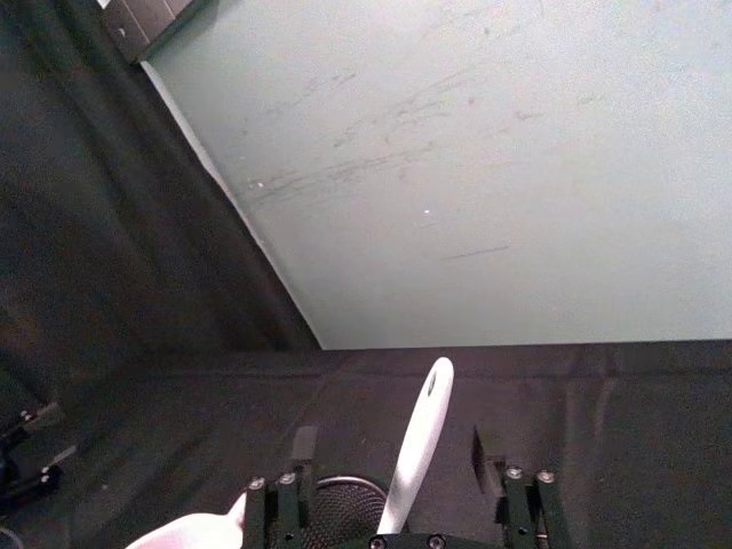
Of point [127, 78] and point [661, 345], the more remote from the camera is point [127, 78].
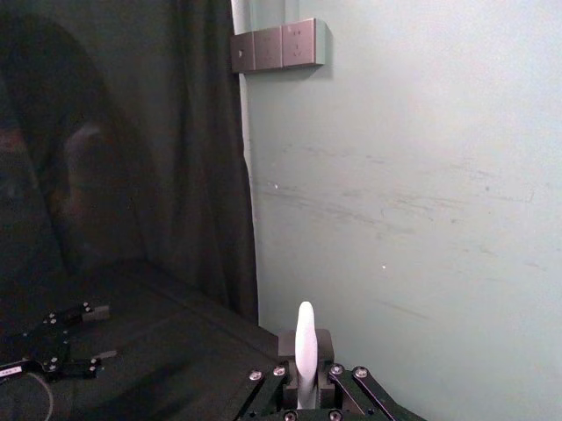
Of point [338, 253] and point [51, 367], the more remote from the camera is point [338, 253].
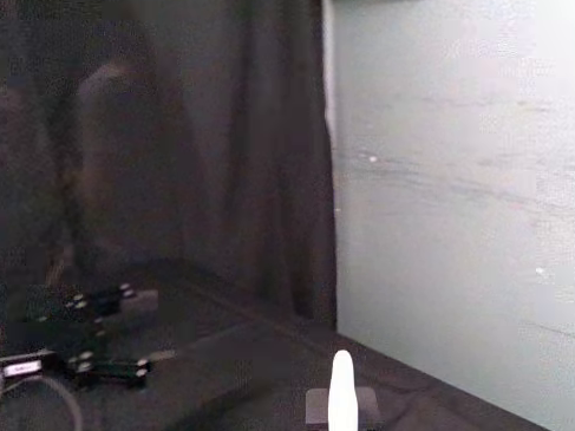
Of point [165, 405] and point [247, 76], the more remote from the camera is point [247, 76].
